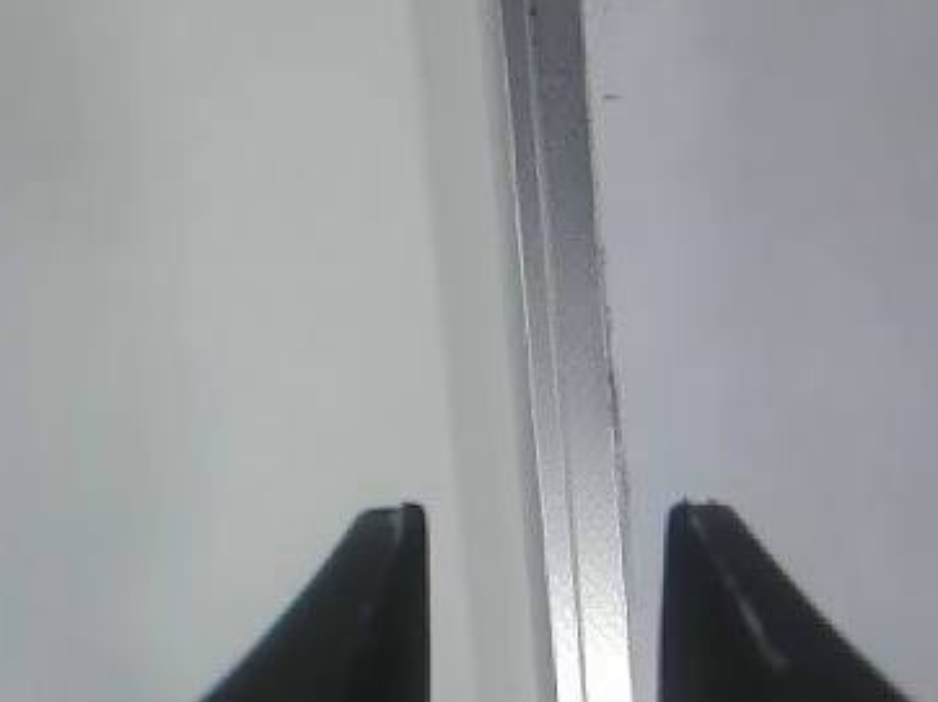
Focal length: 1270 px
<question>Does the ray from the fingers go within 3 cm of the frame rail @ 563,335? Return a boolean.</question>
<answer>False</answer>
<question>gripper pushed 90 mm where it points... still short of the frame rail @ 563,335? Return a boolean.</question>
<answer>True</answer>
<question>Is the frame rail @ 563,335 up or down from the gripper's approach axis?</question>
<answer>Down</answer>
